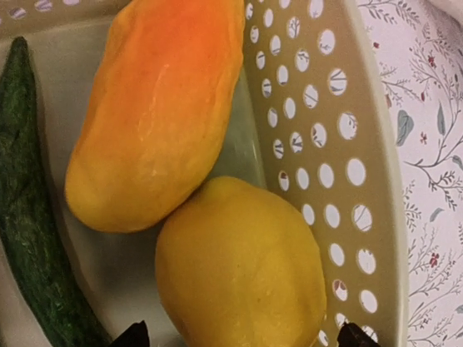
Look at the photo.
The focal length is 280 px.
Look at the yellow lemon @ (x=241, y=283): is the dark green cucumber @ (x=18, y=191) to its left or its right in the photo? Left.
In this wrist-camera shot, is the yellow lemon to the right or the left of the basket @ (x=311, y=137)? Left.
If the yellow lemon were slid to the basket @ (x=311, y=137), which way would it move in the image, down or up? Up.
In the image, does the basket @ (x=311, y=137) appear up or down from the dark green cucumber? Up.
